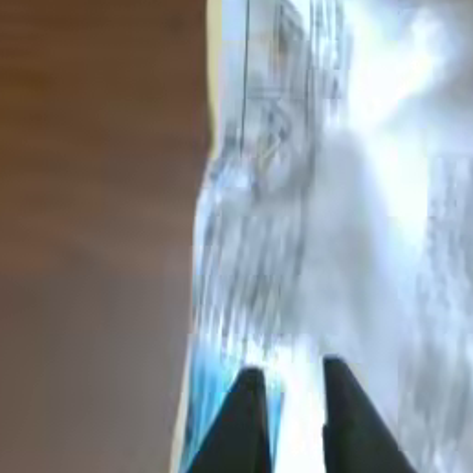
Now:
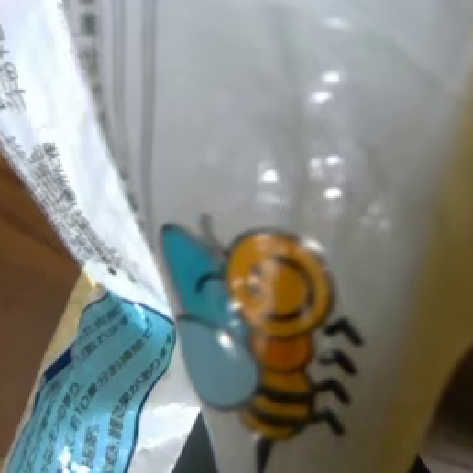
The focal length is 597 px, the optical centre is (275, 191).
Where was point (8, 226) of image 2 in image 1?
out of view
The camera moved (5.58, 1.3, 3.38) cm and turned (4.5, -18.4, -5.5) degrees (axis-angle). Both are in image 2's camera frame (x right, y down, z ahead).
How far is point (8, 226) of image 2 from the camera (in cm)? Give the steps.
Same point in image 1: out of view, so can't triangulate
Estimated depth ≈ 22.5 cm
